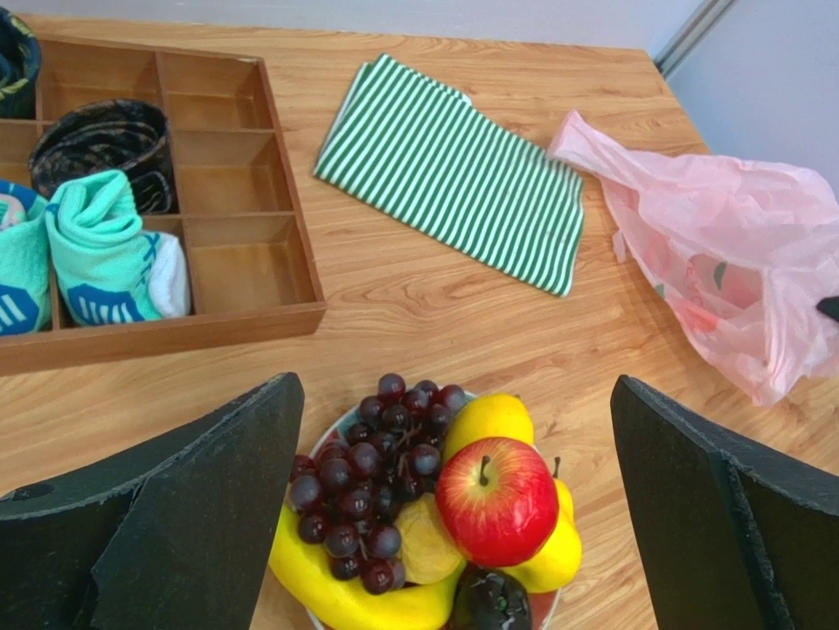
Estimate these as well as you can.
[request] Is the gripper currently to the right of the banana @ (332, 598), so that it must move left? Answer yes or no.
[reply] Yes.
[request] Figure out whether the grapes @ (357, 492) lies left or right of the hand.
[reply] Left, as far as I can tell.
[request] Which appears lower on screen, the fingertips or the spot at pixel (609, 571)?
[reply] The spot at pixel (609, 571) is lower in the picture.
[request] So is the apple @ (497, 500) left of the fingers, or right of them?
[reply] Easy: right.
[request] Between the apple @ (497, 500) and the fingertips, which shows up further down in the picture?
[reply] The apple @ (497, 500) is further down in the picture.
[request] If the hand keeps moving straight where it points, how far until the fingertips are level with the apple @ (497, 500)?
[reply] Something like 5.1 cm.
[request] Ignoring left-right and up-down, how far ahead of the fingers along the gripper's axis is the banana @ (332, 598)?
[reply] Approx. 0.7 cm.
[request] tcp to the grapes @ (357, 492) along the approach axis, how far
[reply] Around 5.6 cm to go.
